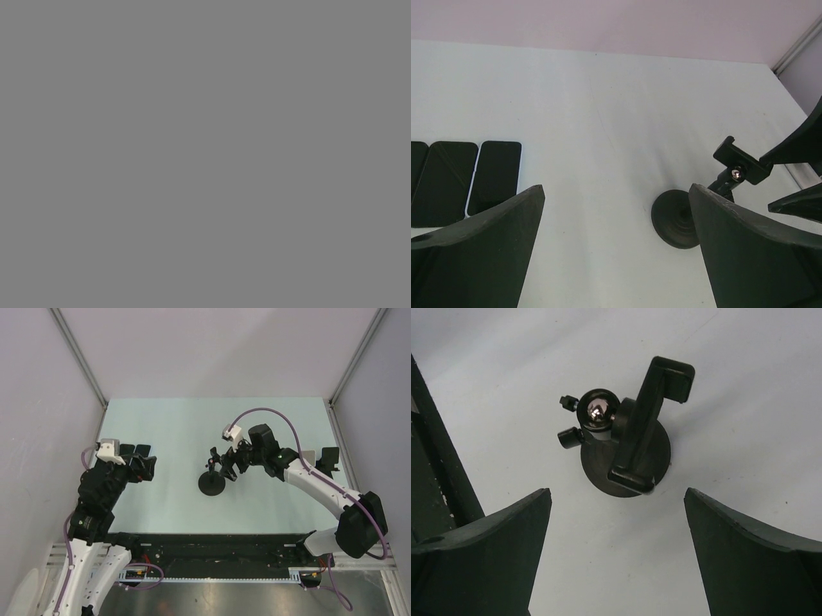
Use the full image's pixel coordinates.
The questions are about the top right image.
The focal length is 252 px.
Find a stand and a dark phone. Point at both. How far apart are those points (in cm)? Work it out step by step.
Stand: pixel (677, 218), depth ~ 45.8 cm
Dark phone: pixel (494, 176), depth ~ 42.3 cm
Offset in the image plane ~ 32.8 cm
Depth offset = 45.8 - 42.3 = 3.5 cm
Total distance = sqrt(offset in the image plane**2 + depth offset**2) = sqrt(32.8**2 + 3.5**2) = 33.0 cm
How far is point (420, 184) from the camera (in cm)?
38.6
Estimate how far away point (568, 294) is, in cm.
36.5
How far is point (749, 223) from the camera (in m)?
0.086
